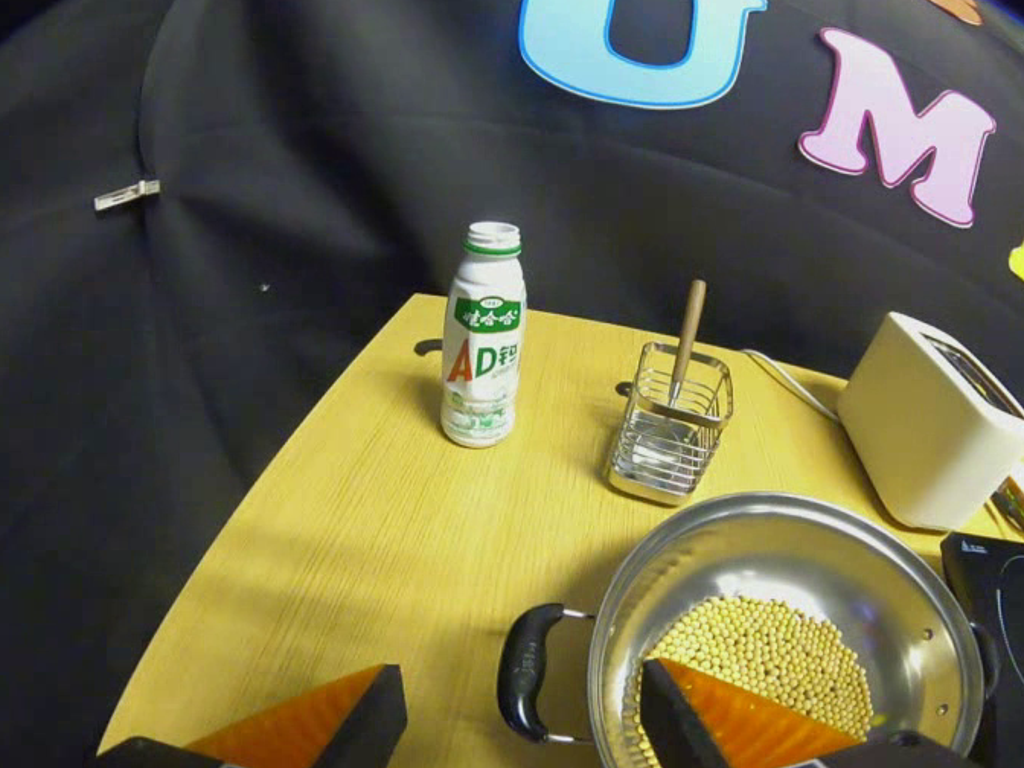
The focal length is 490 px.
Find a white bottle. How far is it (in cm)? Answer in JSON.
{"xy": [491, 290], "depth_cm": 32.3}
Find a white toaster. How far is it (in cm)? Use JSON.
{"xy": [937, 422], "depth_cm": 33.4}
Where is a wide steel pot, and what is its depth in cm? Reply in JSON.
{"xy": [755, 544], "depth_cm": 30.3}
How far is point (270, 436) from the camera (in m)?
0.738
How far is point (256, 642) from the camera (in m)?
0.245
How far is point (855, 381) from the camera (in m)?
0.498
